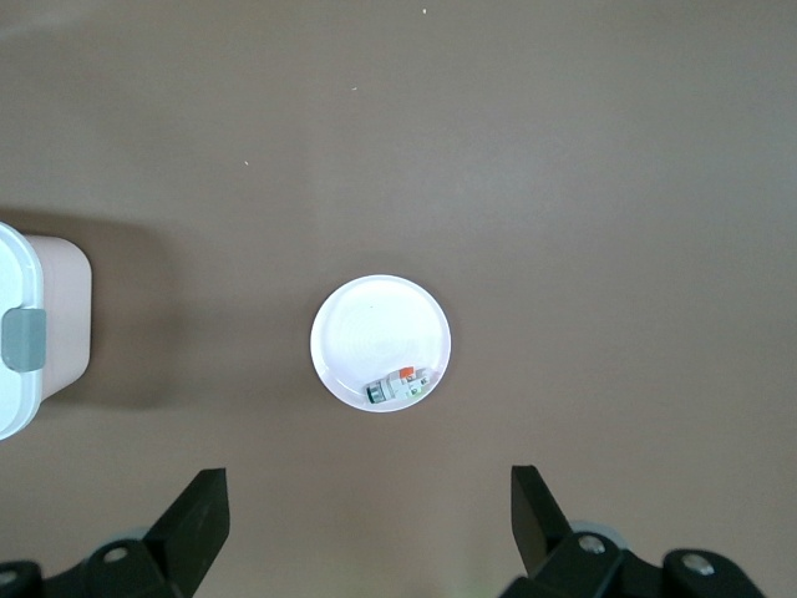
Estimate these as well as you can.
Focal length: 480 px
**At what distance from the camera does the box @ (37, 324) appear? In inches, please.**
19.2 in

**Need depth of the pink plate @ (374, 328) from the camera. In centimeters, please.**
64.6 cm

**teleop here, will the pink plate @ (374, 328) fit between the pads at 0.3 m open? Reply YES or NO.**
YES

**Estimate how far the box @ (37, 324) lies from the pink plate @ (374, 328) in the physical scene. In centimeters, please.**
37.1 cm

